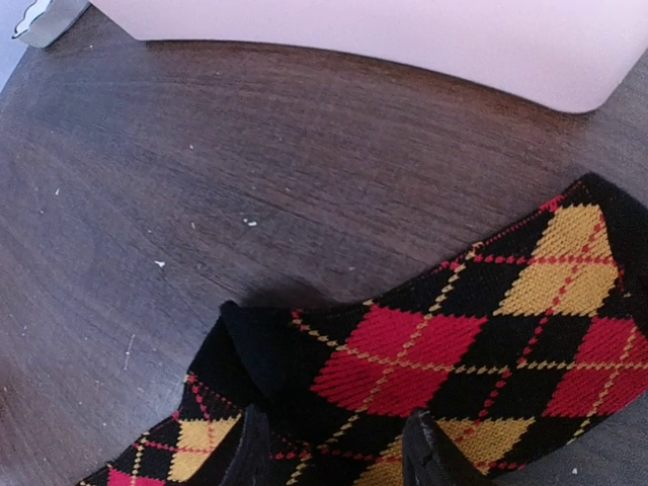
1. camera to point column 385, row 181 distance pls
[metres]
0.120 m.
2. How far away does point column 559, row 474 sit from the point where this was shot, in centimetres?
7.9 cm.
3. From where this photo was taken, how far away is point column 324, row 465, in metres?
0.095 m.
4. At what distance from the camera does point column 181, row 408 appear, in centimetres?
11.3 cm.
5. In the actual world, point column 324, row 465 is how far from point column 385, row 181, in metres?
0.099 m.
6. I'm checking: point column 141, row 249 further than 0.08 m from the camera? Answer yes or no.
Yes.
